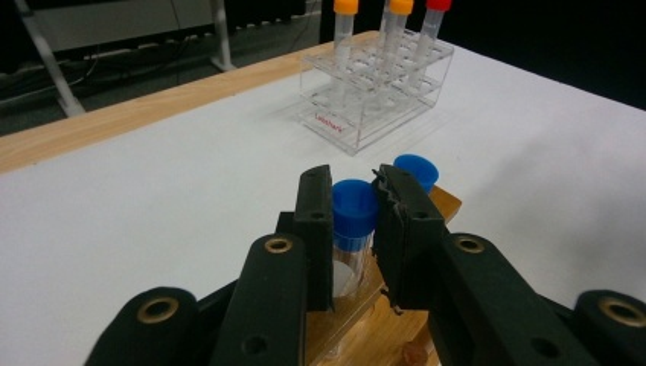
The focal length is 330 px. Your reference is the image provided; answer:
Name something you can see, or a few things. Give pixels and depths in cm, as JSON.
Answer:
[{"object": "blue-capped tube", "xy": [352, 229], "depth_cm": 9.3}]

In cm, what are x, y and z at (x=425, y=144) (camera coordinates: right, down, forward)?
(10.8, -4.2, 34.7)

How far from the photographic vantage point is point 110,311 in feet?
0.636

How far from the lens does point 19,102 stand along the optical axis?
1457 millimetres

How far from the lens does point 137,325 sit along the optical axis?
53 mm

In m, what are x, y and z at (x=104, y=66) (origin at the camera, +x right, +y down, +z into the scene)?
(-1.173, -0.629, 1.759)

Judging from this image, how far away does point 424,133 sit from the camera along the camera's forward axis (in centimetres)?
36.2

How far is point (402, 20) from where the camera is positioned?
314 millimetres

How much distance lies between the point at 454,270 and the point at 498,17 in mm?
1044

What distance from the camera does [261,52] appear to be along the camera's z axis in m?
2.071

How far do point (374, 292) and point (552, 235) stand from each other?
22.9cm

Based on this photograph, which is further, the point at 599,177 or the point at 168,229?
the point at 599,177

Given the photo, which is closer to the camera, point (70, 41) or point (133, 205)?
point (133, 205)

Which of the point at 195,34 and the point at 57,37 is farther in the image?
the point at 195,34

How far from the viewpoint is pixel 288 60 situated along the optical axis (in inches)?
20.84

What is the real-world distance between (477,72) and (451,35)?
2.032 ft

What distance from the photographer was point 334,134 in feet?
1.091

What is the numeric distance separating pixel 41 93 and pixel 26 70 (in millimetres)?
263
